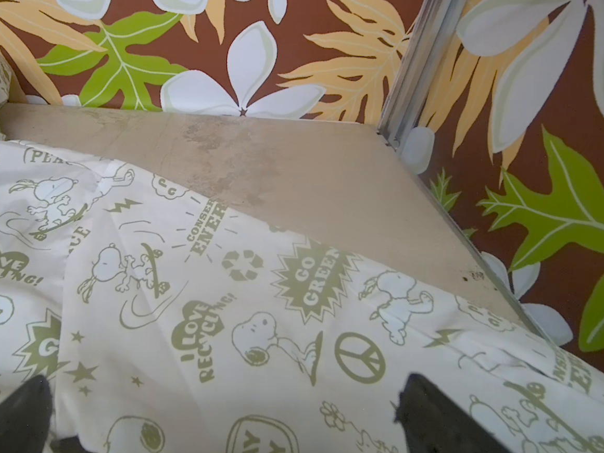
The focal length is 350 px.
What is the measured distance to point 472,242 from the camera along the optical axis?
45.4cm

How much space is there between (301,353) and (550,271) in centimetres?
26.0

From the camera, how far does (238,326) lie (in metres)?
0.23

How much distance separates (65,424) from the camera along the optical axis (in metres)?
0.15

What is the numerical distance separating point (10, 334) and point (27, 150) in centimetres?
16.4

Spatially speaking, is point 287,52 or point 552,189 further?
point 287,52

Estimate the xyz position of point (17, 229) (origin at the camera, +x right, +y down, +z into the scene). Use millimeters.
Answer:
(-212, 4, 225)

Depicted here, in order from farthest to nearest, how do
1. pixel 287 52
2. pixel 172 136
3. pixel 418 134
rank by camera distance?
pixel 418 134
pixel 287 52
pixel 172 136

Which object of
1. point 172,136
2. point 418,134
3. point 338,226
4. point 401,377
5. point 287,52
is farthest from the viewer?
point 418,134

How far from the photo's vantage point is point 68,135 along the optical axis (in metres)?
0.33

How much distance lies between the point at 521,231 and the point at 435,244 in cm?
10.3

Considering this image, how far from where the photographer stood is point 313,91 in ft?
1.64

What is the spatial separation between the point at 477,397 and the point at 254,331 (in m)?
0.13

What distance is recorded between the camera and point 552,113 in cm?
36.1

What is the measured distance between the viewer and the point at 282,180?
14.36 inches

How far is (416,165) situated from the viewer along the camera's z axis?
54.2 centimetres

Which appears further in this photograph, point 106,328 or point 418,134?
point 418,134

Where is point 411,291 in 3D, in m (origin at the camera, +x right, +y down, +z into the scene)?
(0.075, 0.043, 0.283)

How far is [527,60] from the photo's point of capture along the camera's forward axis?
381 mm

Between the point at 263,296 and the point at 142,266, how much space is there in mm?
89

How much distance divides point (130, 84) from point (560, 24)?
45.3 cm

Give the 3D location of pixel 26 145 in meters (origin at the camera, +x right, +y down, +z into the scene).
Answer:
(-0.242, -0.066, 0.262)
